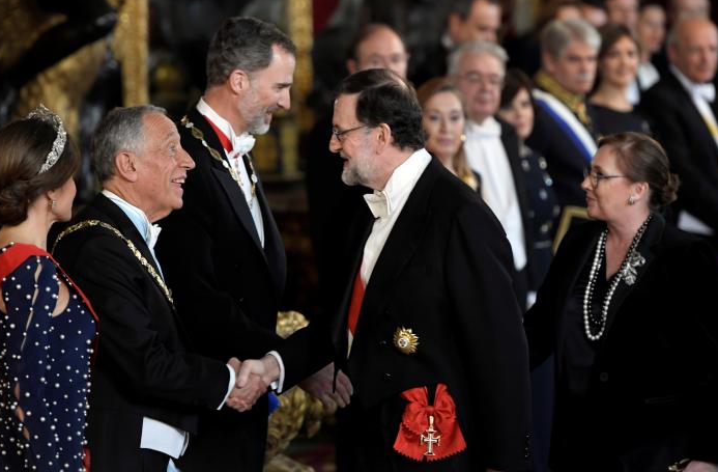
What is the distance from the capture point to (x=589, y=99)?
1369 cm

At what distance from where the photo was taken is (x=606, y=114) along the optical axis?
1222 centimetres

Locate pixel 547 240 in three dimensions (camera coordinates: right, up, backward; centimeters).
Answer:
(75, -2, -1066)

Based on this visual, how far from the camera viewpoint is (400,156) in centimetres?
681

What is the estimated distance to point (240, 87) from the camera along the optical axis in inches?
307

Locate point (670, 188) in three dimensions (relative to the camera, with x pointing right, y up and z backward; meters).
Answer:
(0.88, 0.13, -7.53)

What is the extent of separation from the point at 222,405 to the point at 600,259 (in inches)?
47.7

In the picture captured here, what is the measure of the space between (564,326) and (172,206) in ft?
3.87

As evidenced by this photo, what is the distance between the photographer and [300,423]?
9.21m

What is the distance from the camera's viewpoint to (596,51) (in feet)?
39.3

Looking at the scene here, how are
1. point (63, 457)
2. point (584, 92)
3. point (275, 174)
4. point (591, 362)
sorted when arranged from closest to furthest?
point (63, 457) → point (591, 362) → point (584, 92) → point (275, 174)

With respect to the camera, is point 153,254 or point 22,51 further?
point 22,51

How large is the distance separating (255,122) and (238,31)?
0.90 feet

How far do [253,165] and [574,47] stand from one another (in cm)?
378

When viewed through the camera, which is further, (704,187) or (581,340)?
(704,187)

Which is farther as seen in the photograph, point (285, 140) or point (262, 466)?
point (285, 140)

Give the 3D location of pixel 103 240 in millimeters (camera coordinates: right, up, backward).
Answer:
(-631, -10, -6565)

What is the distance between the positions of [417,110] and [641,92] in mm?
8142

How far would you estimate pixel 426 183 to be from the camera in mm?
6739

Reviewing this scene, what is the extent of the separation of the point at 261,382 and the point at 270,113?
3.46 ft

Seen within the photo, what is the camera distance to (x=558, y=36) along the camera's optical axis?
12.0m

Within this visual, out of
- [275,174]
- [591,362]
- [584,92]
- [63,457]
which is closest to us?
[63,457]

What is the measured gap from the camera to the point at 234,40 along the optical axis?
25.6ft
